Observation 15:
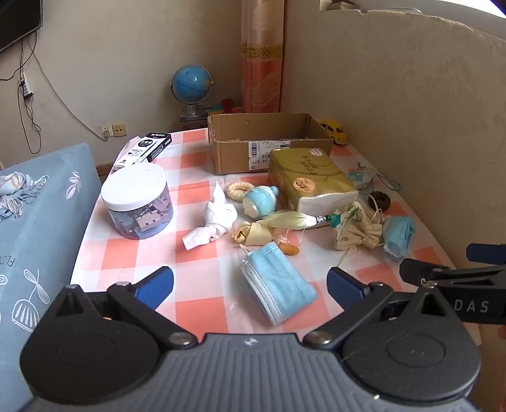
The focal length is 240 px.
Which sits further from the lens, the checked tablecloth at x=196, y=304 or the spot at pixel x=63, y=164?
The spot at pixel x=63, y=164

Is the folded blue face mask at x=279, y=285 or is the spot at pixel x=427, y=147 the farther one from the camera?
The spot at pixel x=427, y=147

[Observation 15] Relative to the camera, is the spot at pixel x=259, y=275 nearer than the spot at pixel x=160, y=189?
Yes

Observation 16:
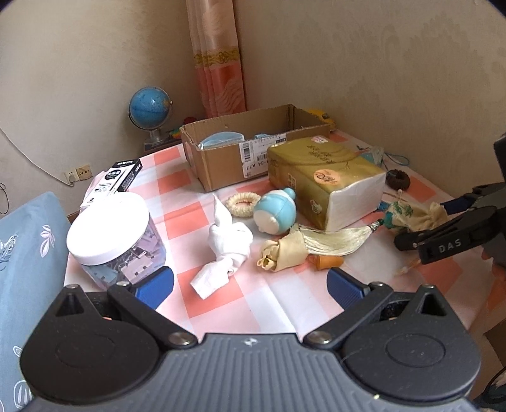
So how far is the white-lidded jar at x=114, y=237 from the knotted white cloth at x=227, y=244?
4.2 inches

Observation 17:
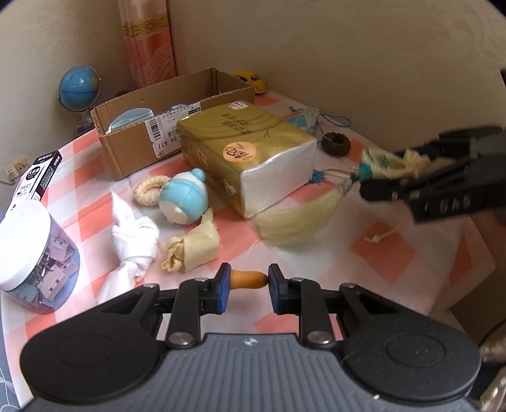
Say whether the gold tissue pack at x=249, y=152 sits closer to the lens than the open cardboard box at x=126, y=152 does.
Yes

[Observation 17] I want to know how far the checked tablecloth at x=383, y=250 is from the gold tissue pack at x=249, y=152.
6.2 inches

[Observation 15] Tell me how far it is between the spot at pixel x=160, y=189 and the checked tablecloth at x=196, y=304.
6.1 inches

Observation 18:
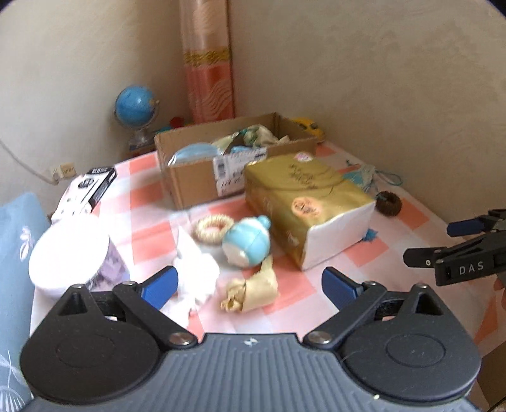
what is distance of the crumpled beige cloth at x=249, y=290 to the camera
7.3 inches

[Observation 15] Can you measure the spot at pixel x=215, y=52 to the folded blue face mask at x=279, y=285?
51.5 inches

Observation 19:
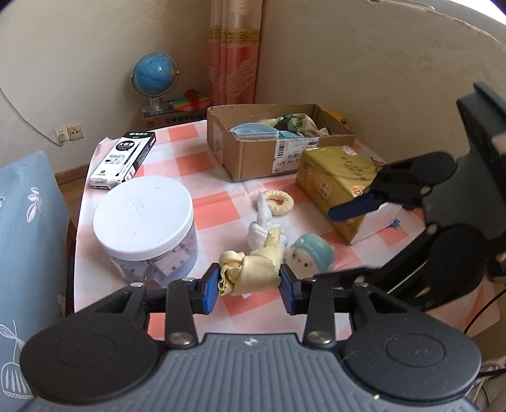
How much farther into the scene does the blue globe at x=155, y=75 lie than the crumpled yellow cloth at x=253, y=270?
27.7 inches

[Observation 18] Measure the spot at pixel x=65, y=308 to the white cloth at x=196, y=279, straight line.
5.2 inches

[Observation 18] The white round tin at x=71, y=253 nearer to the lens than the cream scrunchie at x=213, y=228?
Yes

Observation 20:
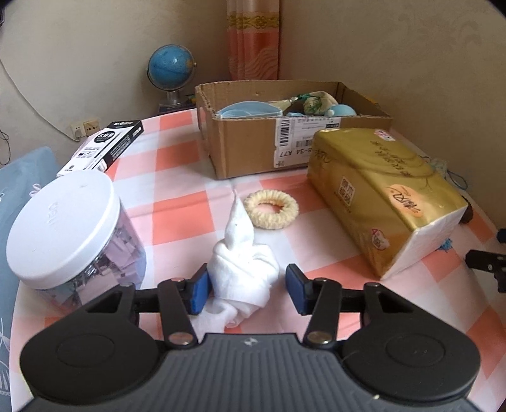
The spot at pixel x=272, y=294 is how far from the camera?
6.1 inches

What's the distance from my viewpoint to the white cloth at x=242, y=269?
5.0 inches

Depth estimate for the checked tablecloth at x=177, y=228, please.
7.9 inches

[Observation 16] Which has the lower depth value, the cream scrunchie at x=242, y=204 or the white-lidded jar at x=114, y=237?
The white-lidded jar

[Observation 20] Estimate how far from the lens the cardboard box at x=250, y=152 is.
8.9 inches

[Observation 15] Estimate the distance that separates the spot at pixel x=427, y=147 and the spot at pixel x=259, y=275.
14.3 inches

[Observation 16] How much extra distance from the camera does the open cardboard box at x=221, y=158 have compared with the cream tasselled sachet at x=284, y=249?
4.1 inches

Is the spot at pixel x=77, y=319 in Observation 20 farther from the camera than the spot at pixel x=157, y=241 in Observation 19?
No

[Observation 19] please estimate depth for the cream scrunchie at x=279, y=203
12.5 inches

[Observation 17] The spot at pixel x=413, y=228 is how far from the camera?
8.4 inches

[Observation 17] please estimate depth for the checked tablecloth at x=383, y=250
7.8 inches

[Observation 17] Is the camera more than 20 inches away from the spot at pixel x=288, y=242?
No

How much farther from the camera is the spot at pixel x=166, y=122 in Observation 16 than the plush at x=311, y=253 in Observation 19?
38.1 inches

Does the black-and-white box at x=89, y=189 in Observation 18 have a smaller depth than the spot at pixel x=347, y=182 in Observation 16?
No

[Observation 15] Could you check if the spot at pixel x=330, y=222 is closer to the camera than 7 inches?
No

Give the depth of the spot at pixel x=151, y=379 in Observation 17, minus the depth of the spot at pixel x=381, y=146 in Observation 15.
-15.9 inches

